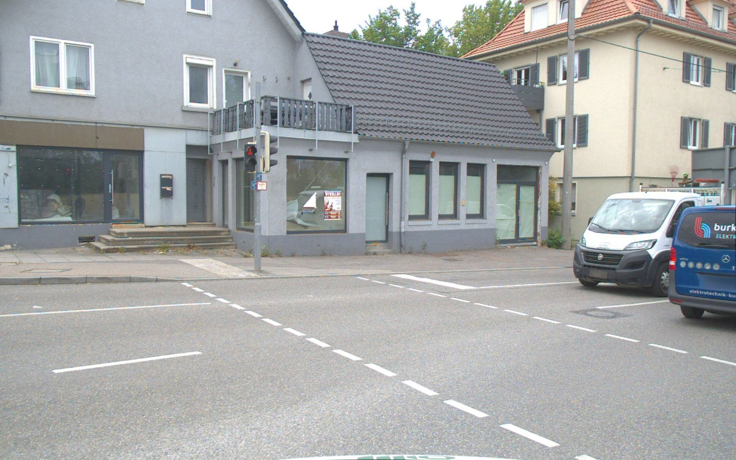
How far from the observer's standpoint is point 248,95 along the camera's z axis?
848 inches

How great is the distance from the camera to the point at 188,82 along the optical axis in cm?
2026

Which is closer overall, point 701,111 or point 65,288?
point 65,288

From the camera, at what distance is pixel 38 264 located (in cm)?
1440

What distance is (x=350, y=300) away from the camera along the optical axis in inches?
430

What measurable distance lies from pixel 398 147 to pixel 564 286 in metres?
7.59

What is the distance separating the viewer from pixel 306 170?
21856 millimetres

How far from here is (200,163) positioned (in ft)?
69.2

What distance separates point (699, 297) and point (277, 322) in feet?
21.0

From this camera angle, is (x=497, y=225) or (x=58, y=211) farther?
(x=497, y=225)

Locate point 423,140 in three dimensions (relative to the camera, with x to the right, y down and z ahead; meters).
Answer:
(1.58, -2.65, 19.96)

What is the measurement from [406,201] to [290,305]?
1031cm

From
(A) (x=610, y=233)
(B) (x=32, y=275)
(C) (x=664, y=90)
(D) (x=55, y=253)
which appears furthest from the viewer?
(C) (x=664, y=90)

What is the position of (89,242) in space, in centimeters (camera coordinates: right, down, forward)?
(-868, 48, 1889)

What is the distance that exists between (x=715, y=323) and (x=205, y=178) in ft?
53.4

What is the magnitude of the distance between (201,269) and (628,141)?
1978 cm

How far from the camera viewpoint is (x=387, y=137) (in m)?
19.3

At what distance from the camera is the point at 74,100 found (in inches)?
723

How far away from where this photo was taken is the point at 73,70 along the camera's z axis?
61.0ft

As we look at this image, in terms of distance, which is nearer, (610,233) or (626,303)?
(626,303)

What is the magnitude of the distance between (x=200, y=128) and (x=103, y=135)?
9.97 ft

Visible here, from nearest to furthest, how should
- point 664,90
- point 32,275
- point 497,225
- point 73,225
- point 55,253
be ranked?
point 32,275
point 55,253
point 73,225
point 497,225
point 664,90

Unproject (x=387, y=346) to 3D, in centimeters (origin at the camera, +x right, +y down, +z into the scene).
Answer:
(17, 139, 751)
